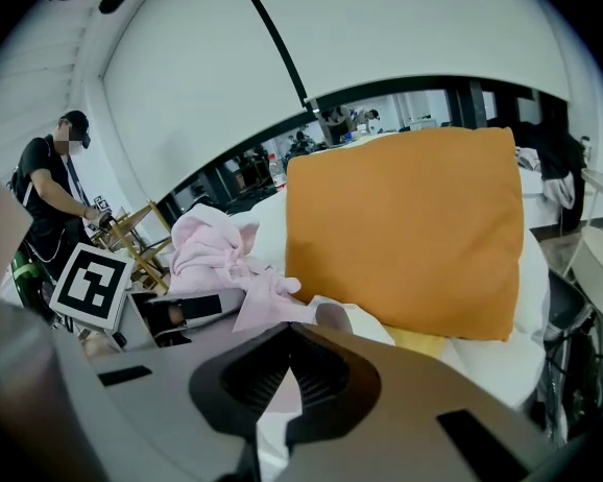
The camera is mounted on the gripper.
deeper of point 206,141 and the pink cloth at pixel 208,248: Point 206,141.
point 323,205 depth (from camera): 31.7 cm.
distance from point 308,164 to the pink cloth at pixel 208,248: 29.4 cm.
